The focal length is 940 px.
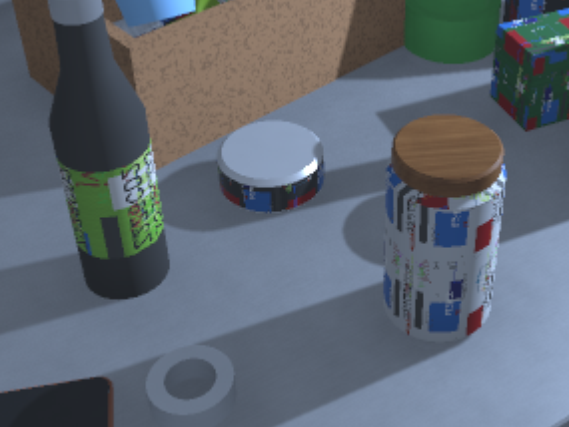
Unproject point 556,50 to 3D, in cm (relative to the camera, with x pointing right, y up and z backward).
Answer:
(23.1, 13.8, -77.5)

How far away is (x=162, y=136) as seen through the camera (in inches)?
31.08

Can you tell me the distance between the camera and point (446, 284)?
0.603m

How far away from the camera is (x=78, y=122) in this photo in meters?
0.600

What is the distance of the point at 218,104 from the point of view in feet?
2.664

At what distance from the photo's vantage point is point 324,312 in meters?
0.674

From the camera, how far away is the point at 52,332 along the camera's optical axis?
26.63 inches

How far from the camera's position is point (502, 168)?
1.887ft

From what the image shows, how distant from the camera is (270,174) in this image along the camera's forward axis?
2.416 ft

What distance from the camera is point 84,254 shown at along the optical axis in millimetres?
677
